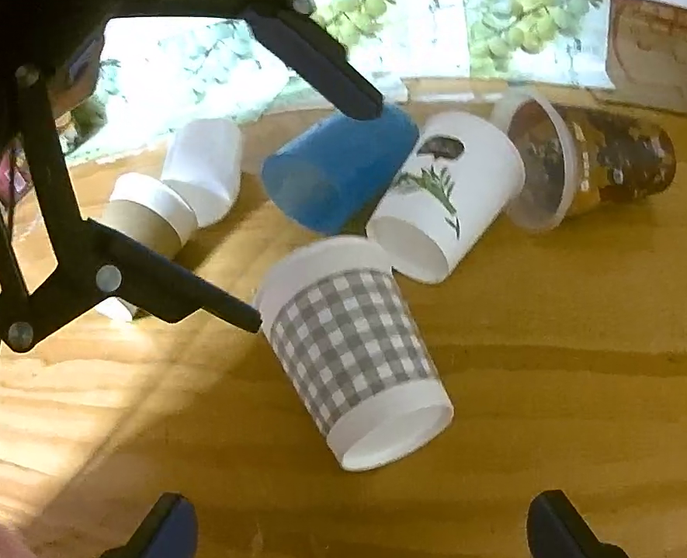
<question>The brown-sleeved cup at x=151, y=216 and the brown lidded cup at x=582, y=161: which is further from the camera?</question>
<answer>brown-sleeved cup</answer>
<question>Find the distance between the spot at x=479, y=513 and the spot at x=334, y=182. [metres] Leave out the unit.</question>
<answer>0.198</answer>
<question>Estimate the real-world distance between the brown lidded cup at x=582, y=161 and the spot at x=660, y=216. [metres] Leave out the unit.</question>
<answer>0.101</answer>
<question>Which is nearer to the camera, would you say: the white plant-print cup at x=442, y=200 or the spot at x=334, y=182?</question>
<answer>white plant-print cup at x=442, y=200</answer>
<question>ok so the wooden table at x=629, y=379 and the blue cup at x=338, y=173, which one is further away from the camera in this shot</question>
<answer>blue cup</answer>
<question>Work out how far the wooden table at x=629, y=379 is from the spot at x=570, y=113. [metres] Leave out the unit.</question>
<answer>0.149</answer>
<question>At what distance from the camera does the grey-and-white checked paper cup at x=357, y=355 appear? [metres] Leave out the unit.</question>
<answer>0.181</answer>
